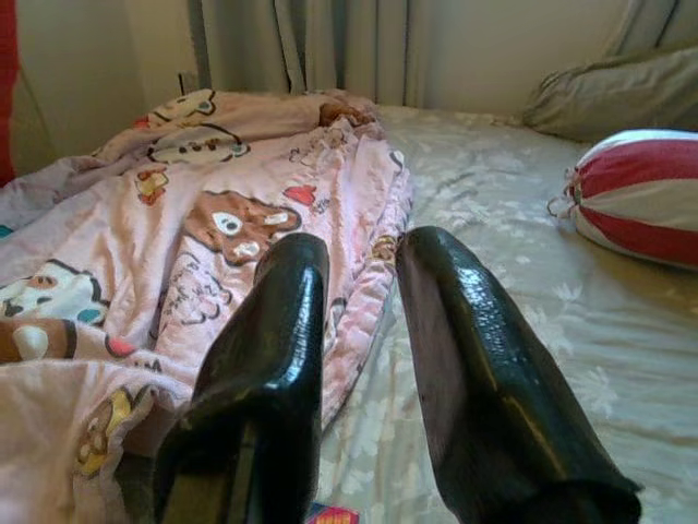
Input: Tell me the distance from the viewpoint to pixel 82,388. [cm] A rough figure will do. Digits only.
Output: 38
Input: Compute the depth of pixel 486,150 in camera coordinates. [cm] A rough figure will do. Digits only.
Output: 108
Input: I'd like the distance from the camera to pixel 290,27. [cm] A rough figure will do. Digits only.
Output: 129
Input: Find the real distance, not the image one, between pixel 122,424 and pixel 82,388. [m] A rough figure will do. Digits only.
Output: 0.08
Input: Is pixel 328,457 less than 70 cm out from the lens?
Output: yes
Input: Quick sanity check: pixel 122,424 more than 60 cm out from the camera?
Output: no
